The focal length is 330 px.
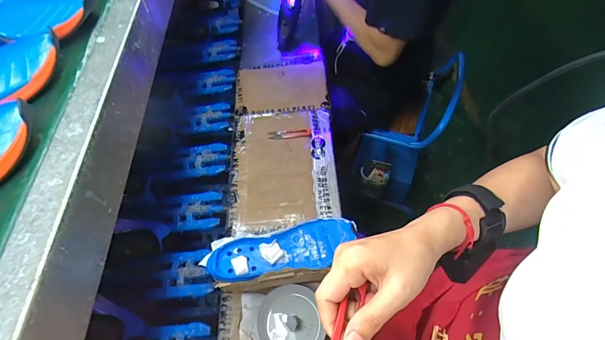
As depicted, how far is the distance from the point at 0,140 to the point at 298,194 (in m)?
0.485

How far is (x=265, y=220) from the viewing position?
66.8cm

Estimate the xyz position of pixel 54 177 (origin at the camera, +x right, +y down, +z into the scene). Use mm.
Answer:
(-231, 7, 303)

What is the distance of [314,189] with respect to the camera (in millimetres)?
706

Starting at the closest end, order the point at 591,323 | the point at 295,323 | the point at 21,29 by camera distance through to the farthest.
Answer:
the point at 591,323
the point at 21,29
the point at 295,323

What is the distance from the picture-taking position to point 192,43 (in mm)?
1056

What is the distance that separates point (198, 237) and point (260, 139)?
1.103ft

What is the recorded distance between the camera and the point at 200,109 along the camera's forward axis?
3.007ft

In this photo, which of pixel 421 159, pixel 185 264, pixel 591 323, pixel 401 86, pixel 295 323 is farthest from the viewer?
pixel 421 159

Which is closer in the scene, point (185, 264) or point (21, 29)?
point (21, 29)

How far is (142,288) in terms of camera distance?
669 millimetres

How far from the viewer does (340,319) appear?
0.263 m

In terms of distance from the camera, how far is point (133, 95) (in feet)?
1.372

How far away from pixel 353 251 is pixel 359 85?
85.2cm

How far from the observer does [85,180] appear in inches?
12.51

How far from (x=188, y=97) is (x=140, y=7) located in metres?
0.479

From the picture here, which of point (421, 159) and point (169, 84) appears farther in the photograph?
point (421, 159)

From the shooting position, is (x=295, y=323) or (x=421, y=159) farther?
(x=421, y=159)

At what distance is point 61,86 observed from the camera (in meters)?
0.376

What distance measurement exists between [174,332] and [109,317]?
0.115 metres

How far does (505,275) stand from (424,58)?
977 mm

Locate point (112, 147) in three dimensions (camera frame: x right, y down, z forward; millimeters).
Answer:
(-214, -26, 367)

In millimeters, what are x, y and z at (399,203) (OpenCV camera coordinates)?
(403, 138, 1352)
